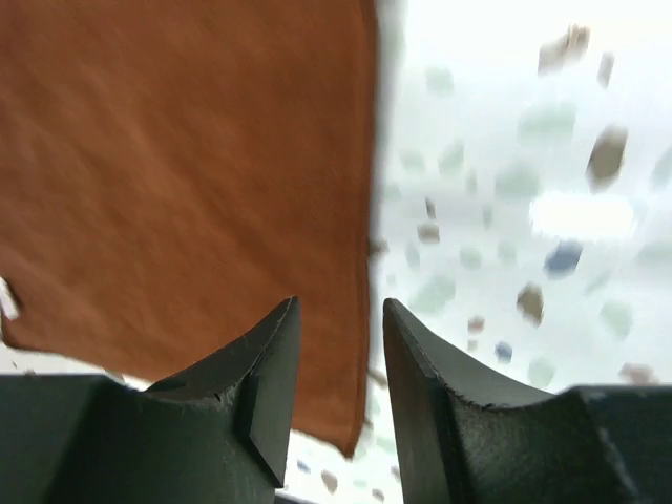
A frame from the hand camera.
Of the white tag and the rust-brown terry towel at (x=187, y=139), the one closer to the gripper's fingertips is the rust-brown terry towel.
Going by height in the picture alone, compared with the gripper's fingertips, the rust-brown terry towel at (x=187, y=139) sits higher.
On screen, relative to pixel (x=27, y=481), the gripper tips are higher.
